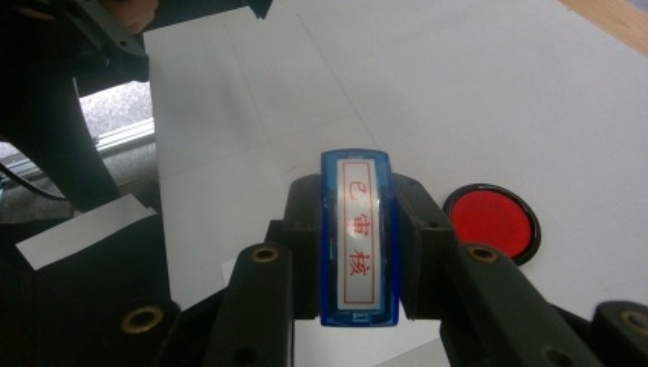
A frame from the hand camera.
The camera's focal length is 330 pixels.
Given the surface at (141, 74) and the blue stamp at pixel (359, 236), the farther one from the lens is the surface at (141, 74).
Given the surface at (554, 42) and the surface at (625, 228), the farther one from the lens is the surface at (554, 42).
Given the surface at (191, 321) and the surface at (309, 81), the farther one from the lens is the surface at (309, 81).
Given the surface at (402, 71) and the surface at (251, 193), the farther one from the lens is the surface at (402, 71).
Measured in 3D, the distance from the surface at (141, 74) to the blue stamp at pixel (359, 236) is 15.4 centimetres.
